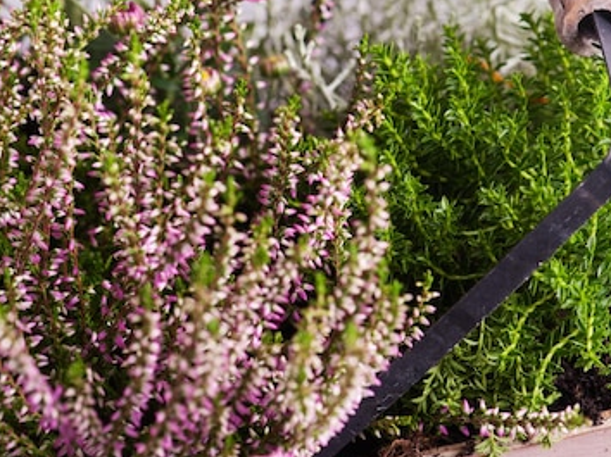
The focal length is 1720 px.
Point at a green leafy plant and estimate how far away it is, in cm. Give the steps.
Location: (513, 183)
Edges: (523, 21), (592, 414)
Span in the image = √((592 - 523)² + (414 - 21)²) = 399 px
Physical span ≈ 18.4 cm
Distance from the camera = focal length · physical span / span in the image = 1720 · 18.4 / 399 = 79.3 cm
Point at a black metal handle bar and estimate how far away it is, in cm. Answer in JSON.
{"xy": [560, 216], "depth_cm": 68.6}
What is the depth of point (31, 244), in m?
0.727
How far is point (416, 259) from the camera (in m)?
0.781
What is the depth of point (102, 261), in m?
0.783
